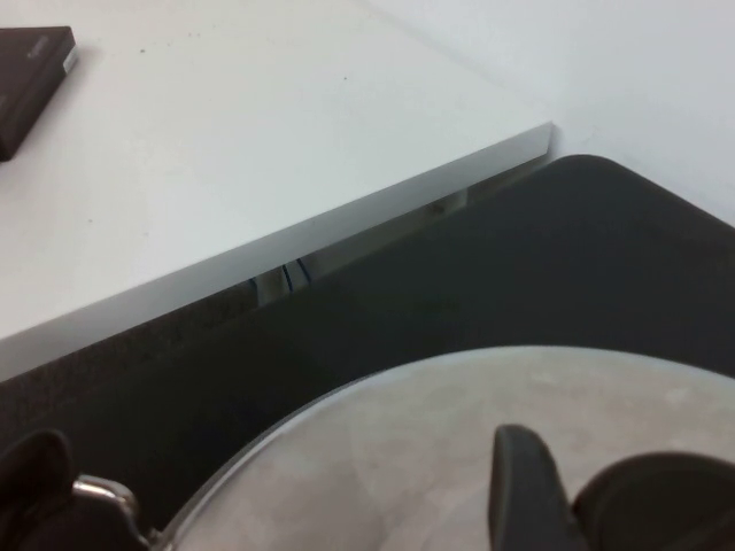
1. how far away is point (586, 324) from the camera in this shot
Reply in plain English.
Along the camera's viewing axis, point (586, 324) is 0.348 m out.
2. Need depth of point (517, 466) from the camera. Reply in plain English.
Point (517, 466) appears at a camera distance of 0.099 m.
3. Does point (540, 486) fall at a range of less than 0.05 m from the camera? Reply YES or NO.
NO
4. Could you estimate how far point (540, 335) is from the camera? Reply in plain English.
In camera coordinates, point (540, 335) has a depth of 0.342 m.
